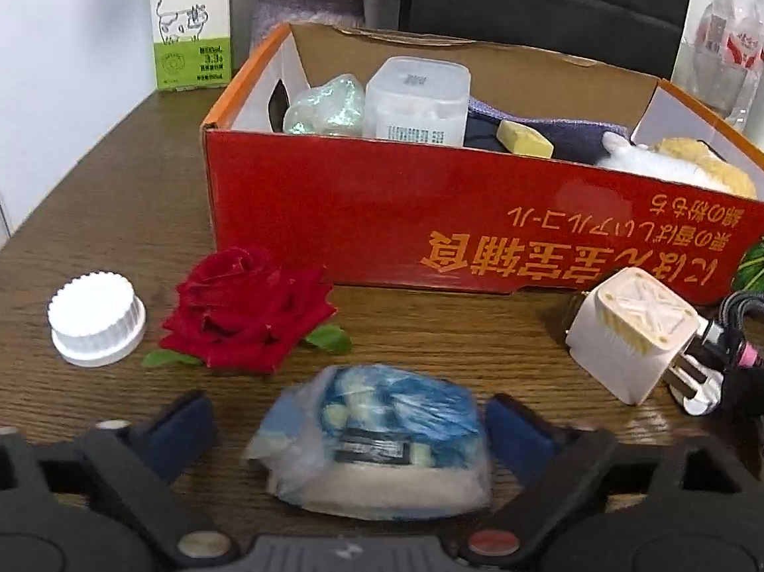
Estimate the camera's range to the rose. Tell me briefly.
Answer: Roughly 162 millimetres from the viewpoint.
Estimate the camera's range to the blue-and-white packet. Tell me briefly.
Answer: Roughly 132 millimetres from the viewpoint.
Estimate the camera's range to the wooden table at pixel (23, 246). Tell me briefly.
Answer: Roughly 232 millimetres from the viewpoint.
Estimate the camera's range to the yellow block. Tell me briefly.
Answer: Roughly 230 millimetres from the viewpoint.
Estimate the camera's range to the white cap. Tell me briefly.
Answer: Roughly 172 millimetres from the viewpoint.
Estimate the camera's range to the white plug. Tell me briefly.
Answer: Roughly 164 millimetres from the viewpoint.
